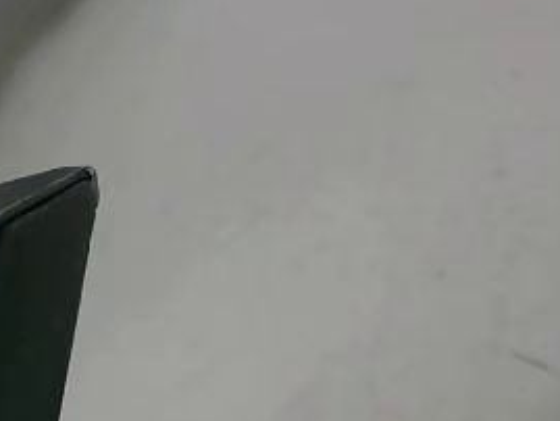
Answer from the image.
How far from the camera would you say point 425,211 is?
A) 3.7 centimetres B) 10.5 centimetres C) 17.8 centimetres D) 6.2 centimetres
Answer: C
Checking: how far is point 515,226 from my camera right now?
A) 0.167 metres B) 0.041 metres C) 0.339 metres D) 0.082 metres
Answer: A
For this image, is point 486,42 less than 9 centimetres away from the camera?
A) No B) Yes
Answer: A
